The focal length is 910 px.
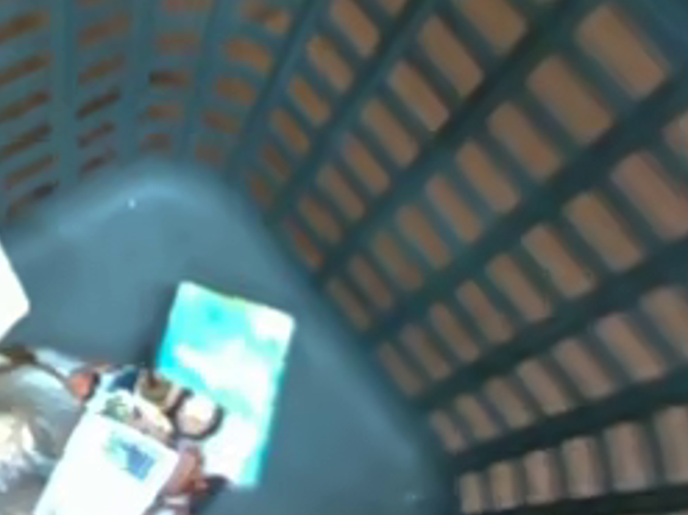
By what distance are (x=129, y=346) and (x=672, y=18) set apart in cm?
25.6

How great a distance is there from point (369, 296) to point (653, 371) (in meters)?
0.129

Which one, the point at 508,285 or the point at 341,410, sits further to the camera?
the point at 341,410

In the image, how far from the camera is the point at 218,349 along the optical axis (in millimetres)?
378

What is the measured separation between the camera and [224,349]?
14.90 inches

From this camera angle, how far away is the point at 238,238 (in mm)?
429

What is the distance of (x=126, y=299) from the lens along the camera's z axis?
0.403m

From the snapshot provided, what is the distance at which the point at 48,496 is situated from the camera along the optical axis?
1.075 feet

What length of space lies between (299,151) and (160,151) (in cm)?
8.3

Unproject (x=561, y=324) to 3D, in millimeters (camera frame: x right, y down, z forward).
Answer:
(68, 22, 313)

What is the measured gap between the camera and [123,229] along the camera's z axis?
0.415 metres

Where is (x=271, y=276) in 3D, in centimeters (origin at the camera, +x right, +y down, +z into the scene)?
(-3.5, 0.9, 42.6)

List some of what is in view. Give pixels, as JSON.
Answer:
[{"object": "basket", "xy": [591, 201]}]

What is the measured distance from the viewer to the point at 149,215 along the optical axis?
0.421 meters

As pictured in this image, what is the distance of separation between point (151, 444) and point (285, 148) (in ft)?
0.438

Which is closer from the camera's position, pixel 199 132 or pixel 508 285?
pixel 508 285

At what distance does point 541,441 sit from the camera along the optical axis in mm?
353
